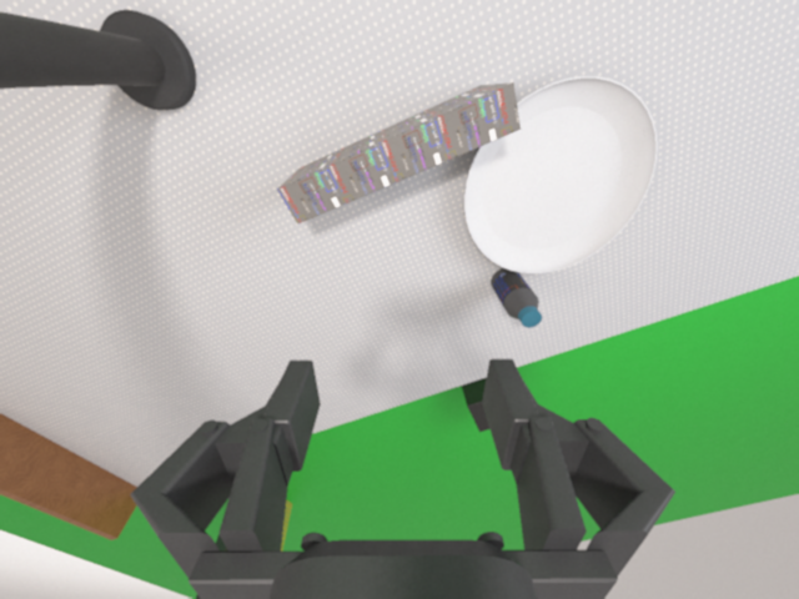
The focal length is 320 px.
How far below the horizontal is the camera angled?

approx. 57 deg

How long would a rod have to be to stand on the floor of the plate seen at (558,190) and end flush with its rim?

approx. 2 centimeters

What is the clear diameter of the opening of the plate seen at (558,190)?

approx. 26 centimeters

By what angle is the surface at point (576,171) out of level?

approx. 0 deg

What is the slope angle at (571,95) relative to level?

approx. 22 deg

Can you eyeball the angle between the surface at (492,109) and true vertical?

approx. 90 deg

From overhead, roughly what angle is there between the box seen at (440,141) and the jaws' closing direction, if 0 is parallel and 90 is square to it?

approx. 21 deg

